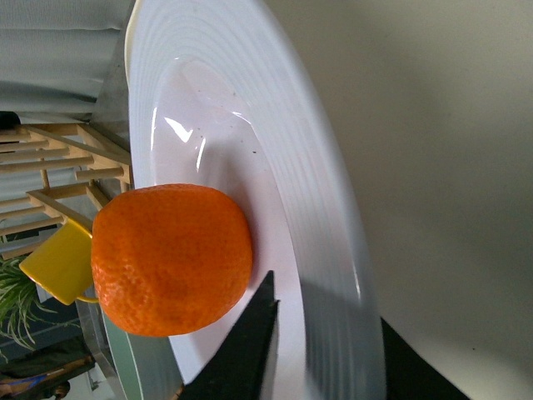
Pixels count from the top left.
Input: What's the hand-relative offset to the plate near column 228, row 118? (in centimeters) Roughly is fine. Write numbers in words.
Output: left by three centimetres, up by three centimetres, forward by eight centimetres
Input: what sideways move puts the gripper in line with the orange near column 171, row 253? (in centimeters) Roughly is fine. Write numbers in words.
Output: left by four centimetres
Input: Tool tip moves 6 centimetres along its heading. Still short of the orange near column 171, row 253 afterwards? Write 1 for yes and 0 for no.
Output: 0
